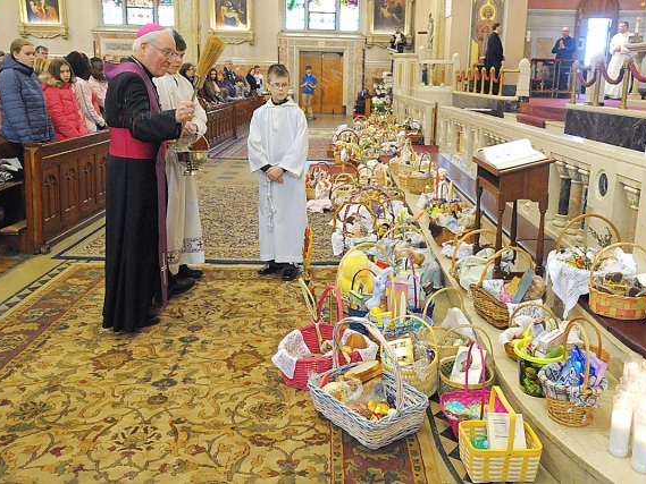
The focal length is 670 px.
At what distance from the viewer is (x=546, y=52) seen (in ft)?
58.1

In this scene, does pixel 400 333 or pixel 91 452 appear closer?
pixel 91 452

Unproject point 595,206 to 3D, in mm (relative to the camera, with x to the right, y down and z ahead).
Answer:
(1762, -228, 4280)

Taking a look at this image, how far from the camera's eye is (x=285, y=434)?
3.17 meters

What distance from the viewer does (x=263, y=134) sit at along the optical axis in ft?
17.7

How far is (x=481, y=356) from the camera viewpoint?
120 inches

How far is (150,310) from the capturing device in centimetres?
473

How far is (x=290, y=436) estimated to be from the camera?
124 inches

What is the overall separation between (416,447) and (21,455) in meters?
1.78

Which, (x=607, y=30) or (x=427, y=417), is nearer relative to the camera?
(x=427, y=417)

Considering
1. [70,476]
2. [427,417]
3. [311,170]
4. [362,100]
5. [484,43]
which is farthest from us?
[362,100]

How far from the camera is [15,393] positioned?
11.7ft

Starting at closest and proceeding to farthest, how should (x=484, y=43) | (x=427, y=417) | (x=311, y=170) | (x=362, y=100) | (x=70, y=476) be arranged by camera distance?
(x=70, y=476) → (x=427, y=417) → (x=311, y=170) → (x=484, y=43) → (x=362, y=100)

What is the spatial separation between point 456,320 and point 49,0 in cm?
2585

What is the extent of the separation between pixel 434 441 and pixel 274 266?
2.83m

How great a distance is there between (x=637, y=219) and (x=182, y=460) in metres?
2.78

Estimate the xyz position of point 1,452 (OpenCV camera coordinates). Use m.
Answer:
(-1.44, 0.95, 3.02)

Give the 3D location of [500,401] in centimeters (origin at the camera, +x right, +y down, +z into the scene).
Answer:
(79, 72, 297)

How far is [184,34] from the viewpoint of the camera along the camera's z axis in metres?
23.3

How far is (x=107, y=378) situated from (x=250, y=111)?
1747 cm

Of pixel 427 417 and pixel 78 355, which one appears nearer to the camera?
pixel 427 417

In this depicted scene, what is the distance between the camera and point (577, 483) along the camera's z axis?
2622 millimetres

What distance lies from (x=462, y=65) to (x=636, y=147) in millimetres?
12765
